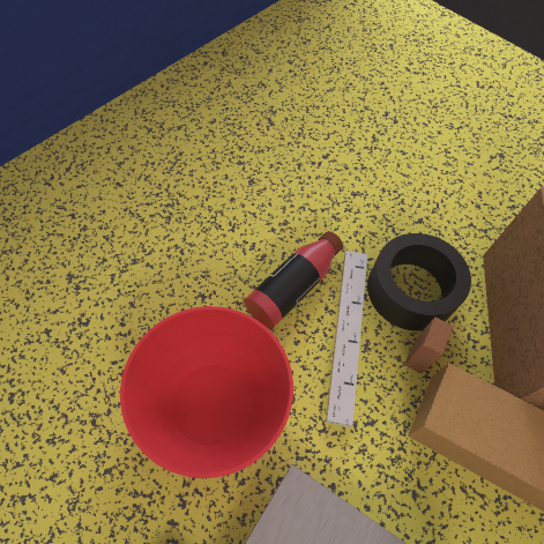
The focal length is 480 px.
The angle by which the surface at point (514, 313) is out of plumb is 0°.
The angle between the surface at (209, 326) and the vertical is 20°.
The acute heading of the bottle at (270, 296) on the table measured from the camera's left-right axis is 48°.
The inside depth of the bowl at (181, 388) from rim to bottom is 7.8 centimeters.
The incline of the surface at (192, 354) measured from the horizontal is 55°.
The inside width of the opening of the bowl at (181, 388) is 16.0 centimeters.
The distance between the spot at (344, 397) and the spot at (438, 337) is 11.8 centimeters.
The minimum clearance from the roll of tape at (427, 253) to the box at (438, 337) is 1.1 centimeters.
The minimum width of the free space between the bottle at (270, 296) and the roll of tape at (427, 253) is 4.3 centimeters.
